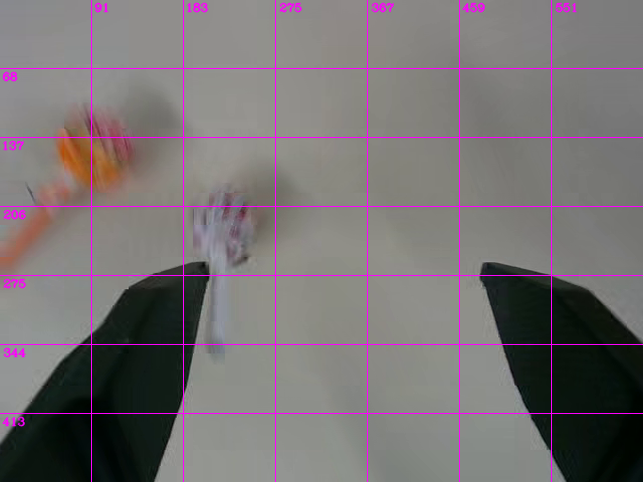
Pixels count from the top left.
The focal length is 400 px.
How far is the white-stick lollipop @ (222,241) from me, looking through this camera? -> Approximately 16.0 cm.
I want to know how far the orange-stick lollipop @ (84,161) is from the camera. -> Approximately 14.9 cm.
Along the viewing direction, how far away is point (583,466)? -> Approximately 6.5 cm.
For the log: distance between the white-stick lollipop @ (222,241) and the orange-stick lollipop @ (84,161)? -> Approximately 6.0 cm.
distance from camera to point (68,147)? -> Approximately 14.6 cm.
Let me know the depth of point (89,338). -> Approximately 6.3 cm.
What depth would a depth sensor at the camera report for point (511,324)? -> Approximately 8.9 cm.
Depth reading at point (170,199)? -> Approximately 16.7 cm.
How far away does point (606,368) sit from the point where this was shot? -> Approximately 6.1 cm.
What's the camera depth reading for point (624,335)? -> Approximately 6.4 cm.
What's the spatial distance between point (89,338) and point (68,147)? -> Approximately 11.3 cm.
